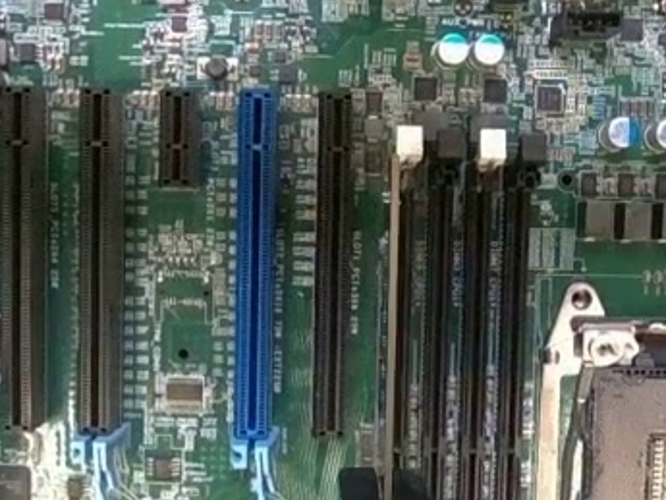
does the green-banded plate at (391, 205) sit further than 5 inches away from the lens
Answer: green-banded plate not found
Locate a white latch and estimate the distance from the camera (inches).
Answer: (406, 141), 7.4 inches
